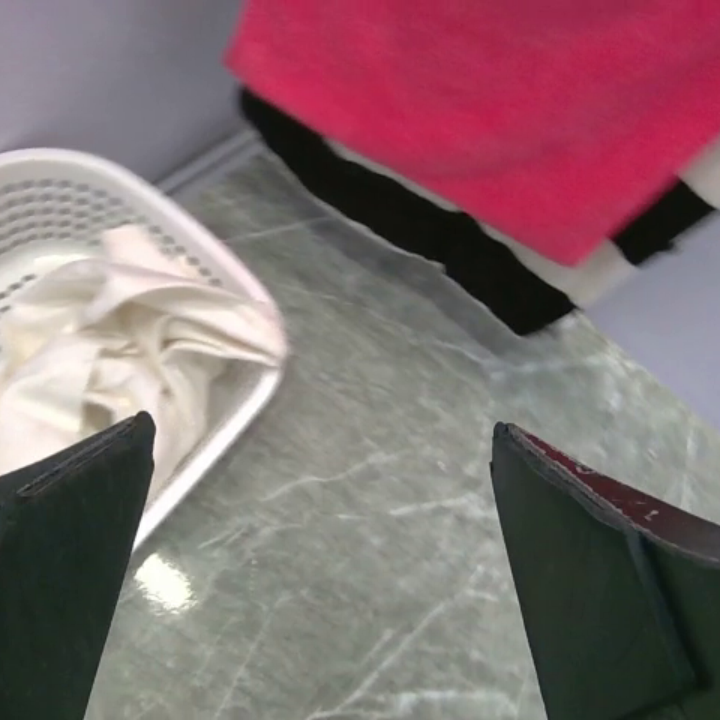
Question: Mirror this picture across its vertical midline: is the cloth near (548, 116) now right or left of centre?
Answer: left

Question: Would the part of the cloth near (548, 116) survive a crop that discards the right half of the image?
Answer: no

